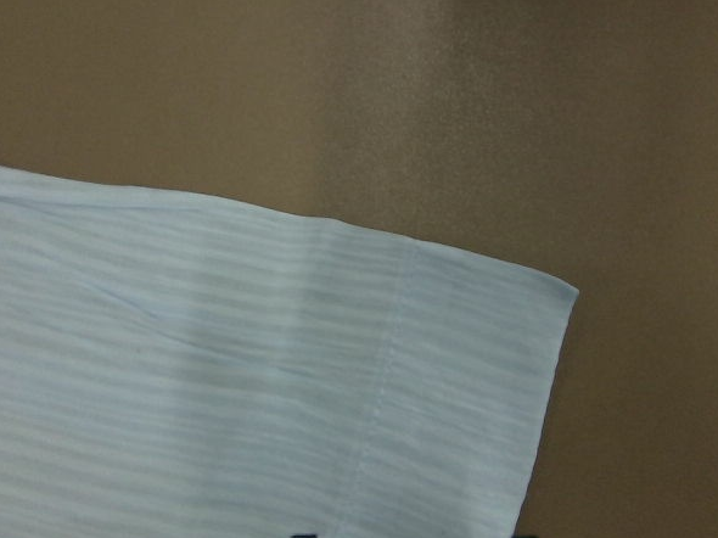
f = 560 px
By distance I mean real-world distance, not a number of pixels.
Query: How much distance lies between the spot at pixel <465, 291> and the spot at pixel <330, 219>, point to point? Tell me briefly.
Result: About 4.7 cm.
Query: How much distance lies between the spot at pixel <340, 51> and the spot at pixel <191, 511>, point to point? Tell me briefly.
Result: About 14.7 cm.
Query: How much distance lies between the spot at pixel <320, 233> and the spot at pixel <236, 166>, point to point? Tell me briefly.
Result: About 3.4 cm.
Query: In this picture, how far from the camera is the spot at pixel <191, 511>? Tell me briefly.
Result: About 16.3 cm from the camera.
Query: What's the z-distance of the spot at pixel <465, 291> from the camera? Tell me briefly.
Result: Around 17.0 cm.
